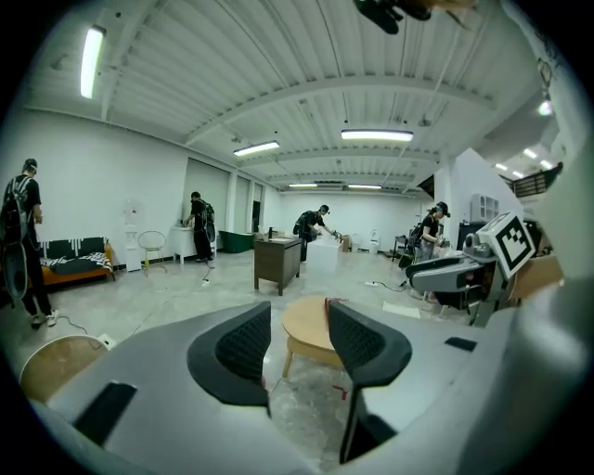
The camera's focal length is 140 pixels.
[request] how far between pixel (x=254, y=126) and pixel (x=170, y=226)
Report lengths in centimetres. Reply in plain English.
[reply] Just about 289 cm.
[request] How far from the camera would you say pixel (x=254, y=126) is in centimetres? Reply in plain English.
[reply] The camera is 230 cm from pixel (x=254, y=126).
[request] From where this photo was taken, how far away is pixel (x=225, y=279) in centimetres? Reply in plain English.
[reply] Close to 217 cm.
